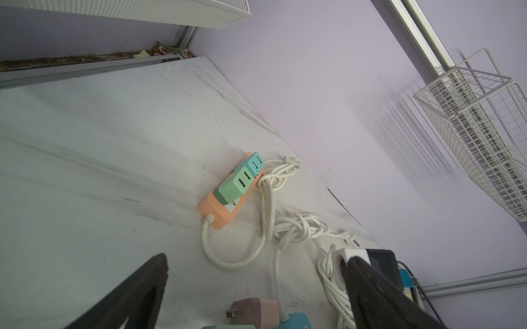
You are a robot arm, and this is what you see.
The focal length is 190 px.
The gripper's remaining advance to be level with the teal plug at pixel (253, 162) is 0.198 meters.
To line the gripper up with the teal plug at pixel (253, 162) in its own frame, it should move 0.009 meters left and 0.045 meters down.
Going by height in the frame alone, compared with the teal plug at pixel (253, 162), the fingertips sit lower.
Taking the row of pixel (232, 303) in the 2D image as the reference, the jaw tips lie above it.
